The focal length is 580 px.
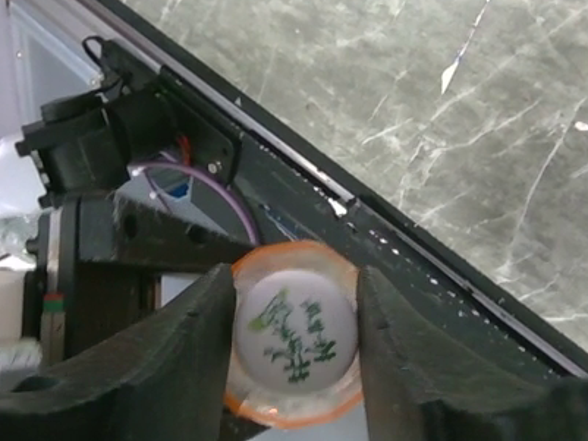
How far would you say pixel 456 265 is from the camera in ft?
1.425

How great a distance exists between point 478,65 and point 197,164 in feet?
1.021

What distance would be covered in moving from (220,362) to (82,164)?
0.400 m

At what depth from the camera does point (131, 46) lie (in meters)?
0.574

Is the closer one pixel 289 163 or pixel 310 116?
pixel 310 116

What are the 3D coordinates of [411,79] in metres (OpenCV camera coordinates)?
(0.080, -0.095, 0.387)

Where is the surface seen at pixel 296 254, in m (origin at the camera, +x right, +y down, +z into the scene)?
(0.001, 0.009, 0.154)

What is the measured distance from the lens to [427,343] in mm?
92

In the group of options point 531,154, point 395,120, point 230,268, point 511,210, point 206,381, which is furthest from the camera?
point 395,120

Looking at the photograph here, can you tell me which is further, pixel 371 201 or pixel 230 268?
pixel 371 201

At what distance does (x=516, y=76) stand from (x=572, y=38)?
38mm

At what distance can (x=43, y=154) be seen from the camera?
472 millimetres

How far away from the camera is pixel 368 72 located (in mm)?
407

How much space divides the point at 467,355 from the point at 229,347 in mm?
68

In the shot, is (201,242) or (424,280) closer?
(201,242)

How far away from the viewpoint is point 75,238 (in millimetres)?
178

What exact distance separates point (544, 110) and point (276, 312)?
261 millimetres

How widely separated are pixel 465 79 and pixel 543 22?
0.059 m

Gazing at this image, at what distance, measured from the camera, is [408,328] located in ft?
0.324

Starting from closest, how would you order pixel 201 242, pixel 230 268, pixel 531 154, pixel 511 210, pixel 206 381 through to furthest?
pixel 206 381, pixel 230 268, pixel 201 242, pixel 531 154, pixel 511 210

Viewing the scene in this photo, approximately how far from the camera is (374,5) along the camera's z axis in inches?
14.97

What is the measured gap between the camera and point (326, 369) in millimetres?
139

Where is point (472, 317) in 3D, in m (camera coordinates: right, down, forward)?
(0.137, 0.074, 0.440)
